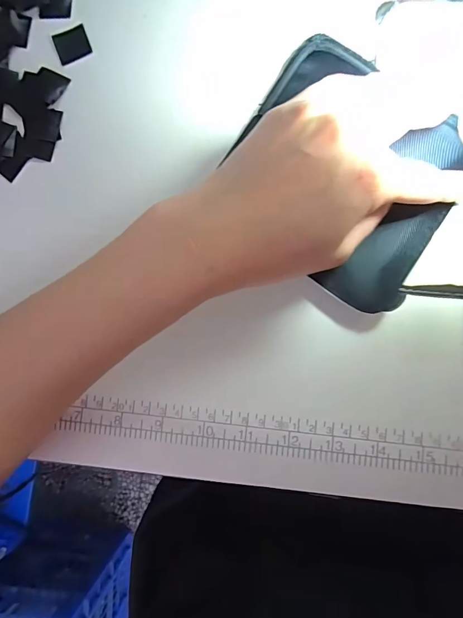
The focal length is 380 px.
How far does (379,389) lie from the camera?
0.730ft

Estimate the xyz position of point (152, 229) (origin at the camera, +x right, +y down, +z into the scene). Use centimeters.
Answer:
(-3.6, -3.6, 17.4)

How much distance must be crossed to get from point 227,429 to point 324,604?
14.5 centimetres

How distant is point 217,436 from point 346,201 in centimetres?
14.9

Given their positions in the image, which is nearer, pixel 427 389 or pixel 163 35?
pixel 427 389

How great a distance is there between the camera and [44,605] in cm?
69.1

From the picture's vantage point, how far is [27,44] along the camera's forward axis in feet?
0.84

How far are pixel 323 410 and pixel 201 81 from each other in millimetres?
226

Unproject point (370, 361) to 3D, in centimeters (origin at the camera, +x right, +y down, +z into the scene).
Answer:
(8.1, 3.1, 22.4)

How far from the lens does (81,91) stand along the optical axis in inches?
9.87

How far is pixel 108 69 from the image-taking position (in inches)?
9.94

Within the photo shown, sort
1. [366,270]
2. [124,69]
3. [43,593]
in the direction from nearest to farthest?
[366,270] < [124,69] < [43,593]

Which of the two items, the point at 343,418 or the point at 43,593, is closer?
the point at 343,418

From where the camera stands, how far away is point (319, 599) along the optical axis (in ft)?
0.85

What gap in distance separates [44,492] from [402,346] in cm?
106.9

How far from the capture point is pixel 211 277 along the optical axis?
171mm

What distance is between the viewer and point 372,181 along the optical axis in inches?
6.43

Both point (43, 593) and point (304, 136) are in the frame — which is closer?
point (304, 136)

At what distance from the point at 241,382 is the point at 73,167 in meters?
0.18

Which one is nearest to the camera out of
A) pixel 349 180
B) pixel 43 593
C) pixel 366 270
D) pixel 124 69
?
pixel 349 180

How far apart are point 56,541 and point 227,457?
984mm

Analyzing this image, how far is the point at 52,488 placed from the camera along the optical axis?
1004 millimetres

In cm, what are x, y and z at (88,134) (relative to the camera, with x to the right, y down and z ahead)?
(-9.4, -11.5, 25.2)
